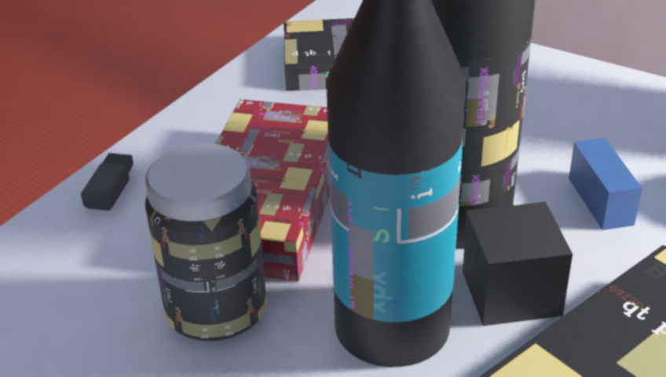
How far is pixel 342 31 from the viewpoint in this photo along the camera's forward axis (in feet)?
3.015

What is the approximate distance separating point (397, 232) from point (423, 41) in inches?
4.42

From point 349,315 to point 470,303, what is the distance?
0.324ft

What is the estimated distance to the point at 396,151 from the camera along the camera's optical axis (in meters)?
0.513

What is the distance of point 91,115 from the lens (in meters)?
2.153

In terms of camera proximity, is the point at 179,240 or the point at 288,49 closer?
the point at 179,240

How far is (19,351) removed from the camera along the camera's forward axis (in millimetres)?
633

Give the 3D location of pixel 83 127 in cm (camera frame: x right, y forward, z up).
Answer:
(-54.0, 211.3, 13.2)

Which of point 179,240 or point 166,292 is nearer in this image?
point 179,240

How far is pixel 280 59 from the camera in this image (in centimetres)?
92.9

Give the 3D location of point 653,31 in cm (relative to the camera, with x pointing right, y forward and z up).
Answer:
(41.1, 124.9, 20.2)

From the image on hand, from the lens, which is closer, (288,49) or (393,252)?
(393,252)

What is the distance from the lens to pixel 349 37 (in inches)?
20.05

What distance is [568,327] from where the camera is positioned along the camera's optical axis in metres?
0.590

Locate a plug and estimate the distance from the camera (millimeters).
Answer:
(107,182), 749 millimeters

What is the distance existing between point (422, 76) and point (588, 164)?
0.269 metres

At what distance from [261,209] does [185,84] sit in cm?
160.8

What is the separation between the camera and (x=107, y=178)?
0.753 m
